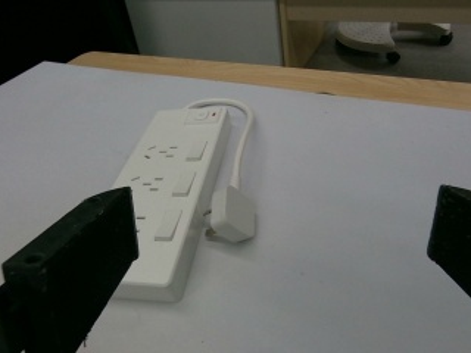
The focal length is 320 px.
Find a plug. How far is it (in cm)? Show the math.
Pixel: (231, 205)
Endpoints: (230, 241), (236, 189)
Apparent size = √((236 - 230)² + (241 - 189)²) = 52 px
True size ≈ 4.1 cm
Distance = focal length × true size / apparent size = 320 × 4.1 / 52 = 25.2 cm
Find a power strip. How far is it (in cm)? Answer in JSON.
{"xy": [168, 172], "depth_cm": 29.0}
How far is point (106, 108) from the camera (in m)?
0.450
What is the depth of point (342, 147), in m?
0.319
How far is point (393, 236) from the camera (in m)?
0.239
